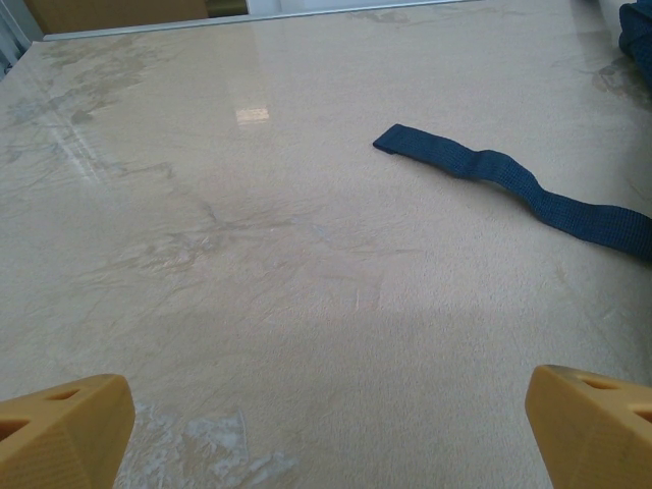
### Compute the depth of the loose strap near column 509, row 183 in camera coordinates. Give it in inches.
8.0 in

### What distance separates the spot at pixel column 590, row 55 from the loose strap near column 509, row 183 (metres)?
0.166 m

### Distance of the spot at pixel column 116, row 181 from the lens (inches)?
9.3 in

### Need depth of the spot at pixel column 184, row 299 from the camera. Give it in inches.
7.2 in

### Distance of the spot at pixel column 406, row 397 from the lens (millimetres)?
148 mm

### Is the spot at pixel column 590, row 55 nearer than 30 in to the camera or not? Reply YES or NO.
YES

